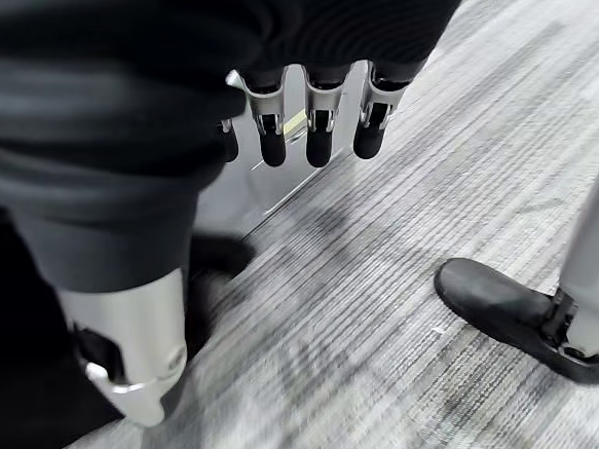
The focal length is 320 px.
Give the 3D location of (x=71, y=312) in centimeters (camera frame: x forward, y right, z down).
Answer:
(6.8, -4.9, 1.9)

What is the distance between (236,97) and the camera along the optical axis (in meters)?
0.07

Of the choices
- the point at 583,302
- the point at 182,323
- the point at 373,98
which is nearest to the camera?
the point at 182,323

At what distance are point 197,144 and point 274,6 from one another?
0.092ft

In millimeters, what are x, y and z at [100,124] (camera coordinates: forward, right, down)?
(48, -29, -15)

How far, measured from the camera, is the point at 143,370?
8.0cm

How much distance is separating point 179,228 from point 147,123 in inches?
0.92

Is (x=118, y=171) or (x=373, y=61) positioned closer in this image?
(x=118, y=171)

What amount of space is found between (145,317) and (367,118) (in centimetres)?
12.5

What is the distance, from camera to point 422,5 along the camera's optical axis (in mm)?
69

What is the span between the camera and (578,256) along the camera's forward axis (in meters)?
0.20

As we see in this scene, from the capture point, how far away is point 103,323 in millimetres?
69

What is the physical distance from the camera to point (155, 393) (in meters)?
0.09

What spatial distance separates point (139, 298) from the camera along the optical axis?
0.223 ft

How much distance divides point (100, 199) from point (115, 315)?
29 mm

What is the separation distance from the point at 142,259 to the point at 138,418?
66 mm

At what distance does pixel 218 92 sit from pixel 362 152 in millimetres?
122

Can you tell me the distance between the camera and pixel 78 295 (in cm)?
6.4

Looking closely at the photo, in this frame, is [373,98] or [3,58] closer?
[3,58]

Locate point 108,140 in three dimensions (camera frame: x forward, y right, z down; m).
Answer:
(0.049, -0.029, -0.013)

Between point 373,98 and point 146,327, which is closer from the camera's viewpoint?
point 146,327

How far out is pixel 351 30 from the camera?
0.07m

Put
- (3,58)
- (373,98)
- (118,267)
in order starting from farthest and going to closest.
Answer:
(373,98) → (118,267) → (3,58)
